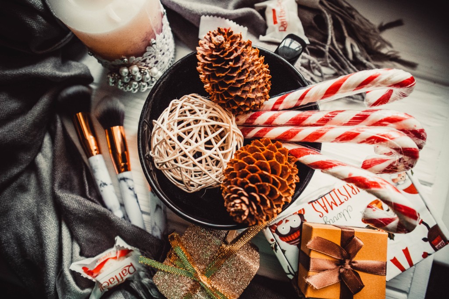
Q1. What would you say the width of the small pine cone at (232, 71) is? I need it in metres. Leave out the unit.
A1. 0.044

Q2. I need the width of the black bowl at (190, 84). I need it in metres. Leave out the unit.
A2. 0.145

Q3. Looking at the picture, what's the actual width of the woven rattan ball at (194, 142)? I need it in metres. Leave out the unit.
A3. 0.066

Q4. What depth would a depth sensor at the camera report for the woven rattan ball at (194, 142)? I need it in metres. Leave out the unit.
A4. 0.217

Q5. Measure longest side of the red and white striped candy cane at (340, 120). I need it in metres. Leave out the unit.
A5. 0.128

